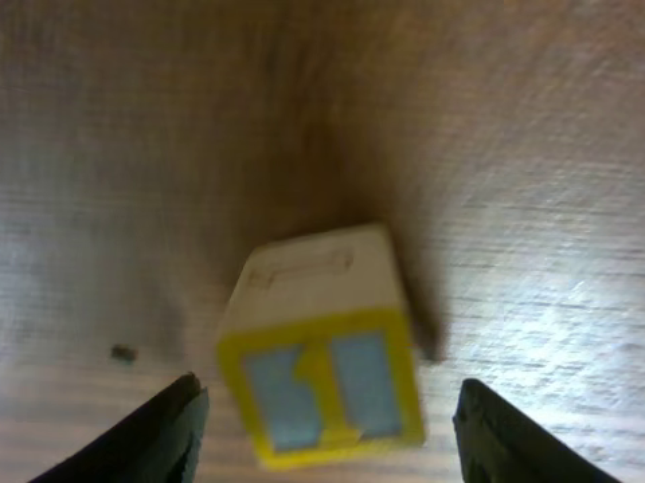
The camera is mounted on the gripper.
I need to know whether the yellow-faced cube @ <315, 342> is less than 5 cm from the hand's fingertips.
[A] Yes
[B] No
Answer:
[A] Yes
